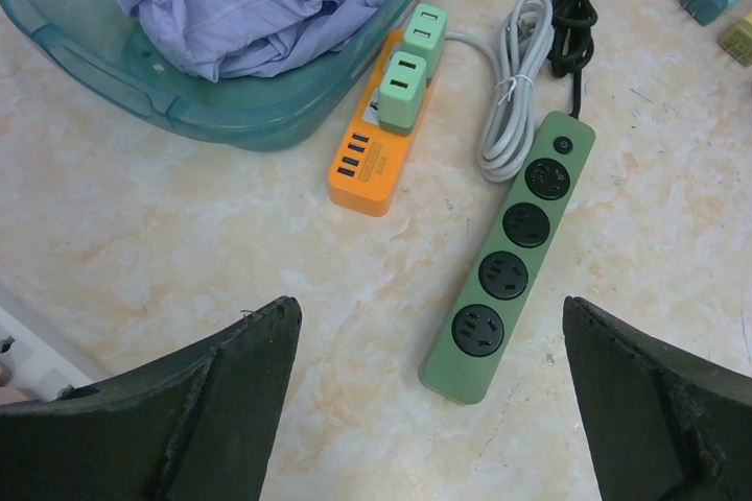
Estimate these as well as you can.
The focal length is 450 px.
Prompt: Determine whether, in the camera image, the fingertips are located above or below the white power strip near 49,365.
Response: Above.

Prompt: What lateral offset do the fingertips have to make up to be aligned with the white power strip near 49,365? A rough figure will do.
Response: Left by 23 cm.

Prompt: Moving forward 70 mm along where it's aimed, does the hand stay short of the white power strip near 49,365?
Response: No.

